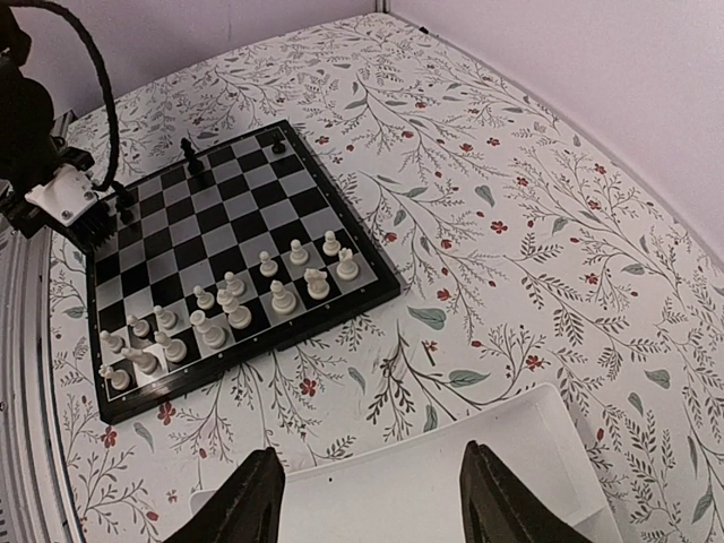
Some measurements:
Input: Is the distance from the camera to the surface at (x=345, y=192) smaller than the distance from the camera to the tray at (x=430, y=481)? (yes/no)
Output: No.
Input: The surface at (x=35, y=167) is how far from the camera in cm?
Output: 24.2cm.
Input: Give me the direct distance from the surface at (x=318, y=311) to the board at (x=244, y=226). I need it in cm.
Output: 12.0cm.
Input: How far off is the surface at (x=399, y=420) from whoever took this picture in cm?
Output: 26.9cm.
Input: i need the depth for the board at (x=244, y=226)
I need it in cm.
Output: 35.8cm.
Input: What's the length of the vector from the tray at (x=430, y=481) to the surface at (x=399, y=420) in cm?
Output: 5.1cm.
